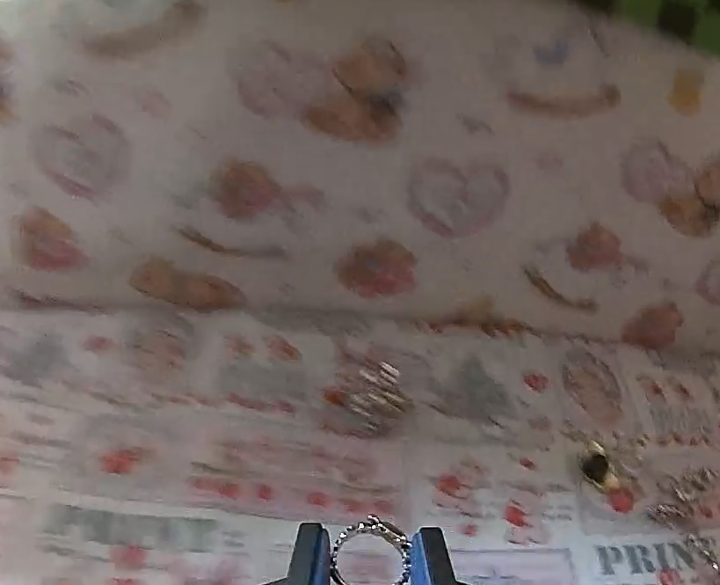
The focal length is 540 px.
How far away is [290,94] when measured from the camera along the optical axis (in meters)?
0.161

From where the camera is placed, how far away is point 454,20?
145 millimetres

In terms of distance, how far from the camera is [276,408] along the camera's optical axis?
0.181 m

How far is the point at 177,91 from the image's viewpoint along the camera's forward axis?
0.517 ft

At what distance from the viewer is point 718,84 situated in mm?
148

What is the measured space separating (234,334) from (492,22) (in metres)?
0.145

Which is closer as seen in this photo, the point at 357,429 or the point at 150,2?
the point at 150,2

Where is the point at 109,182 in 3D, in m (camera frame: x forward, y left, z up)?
(0.177, 0.088, 0.043)

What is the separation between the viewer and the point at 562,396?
0.666 feet

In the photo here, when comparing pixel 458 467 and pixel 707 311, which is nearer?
pixel 458 467

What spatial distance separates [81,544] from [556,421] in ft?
0.566

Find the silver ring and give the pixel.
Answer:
[371,564]

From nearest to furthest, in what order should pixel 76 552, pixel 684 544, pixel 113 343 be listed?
pixel 76 552, pixel 684 544, pixel 113 343

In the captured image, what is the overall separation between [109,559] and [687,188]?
23.4 cm

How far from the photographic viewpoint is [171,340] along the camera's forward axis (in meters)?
0.201

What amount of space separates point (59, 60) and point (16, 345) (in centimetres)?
11.8

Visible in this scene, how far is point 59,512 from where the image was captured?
13.9cm

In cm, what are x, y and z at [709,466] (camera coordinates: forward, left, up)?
(18.1, -14.6, -6.5)
